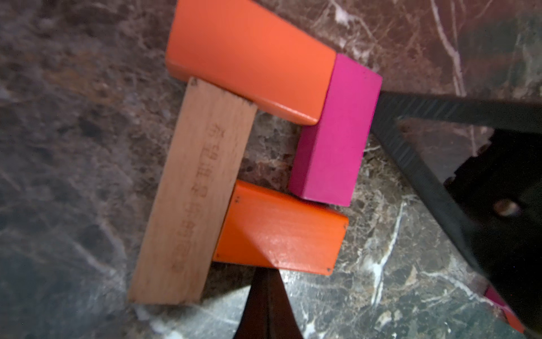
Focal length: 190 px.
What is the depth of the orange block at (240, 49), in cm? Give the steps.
Real span ~ 5.9 cm
Endpoints: (172, 23), (328, 83)
Span in pixels = sqrt((328 - 172)**2 + (83 - 23)**2) = 167 px
Distance = focal length * real span / span in pixels = 190 * 5.9 / 167 = 6.7 cm
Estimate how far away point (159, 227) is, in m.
0.065
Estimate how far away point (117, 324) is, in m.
0.077
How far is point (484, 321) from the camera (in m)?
0.201
